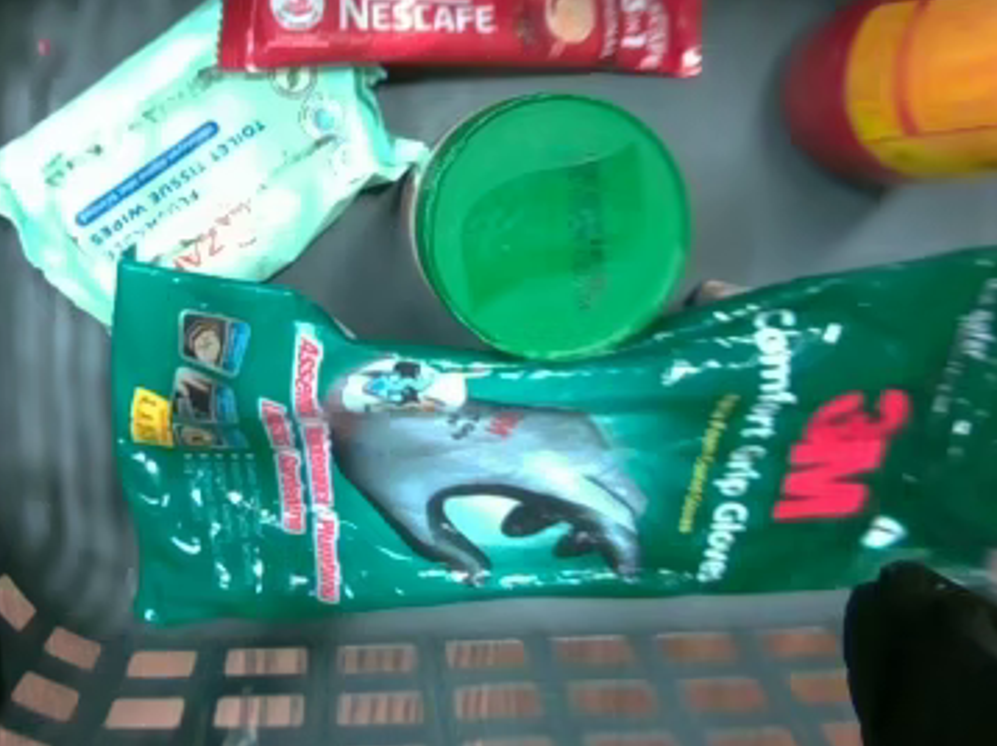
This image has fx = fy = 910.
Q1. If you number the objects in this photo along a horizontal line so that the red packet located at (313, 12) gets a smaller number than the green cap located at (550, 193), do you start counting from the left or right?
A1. Left.

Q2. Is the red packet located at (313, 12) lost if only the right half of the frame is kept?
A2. Yes.

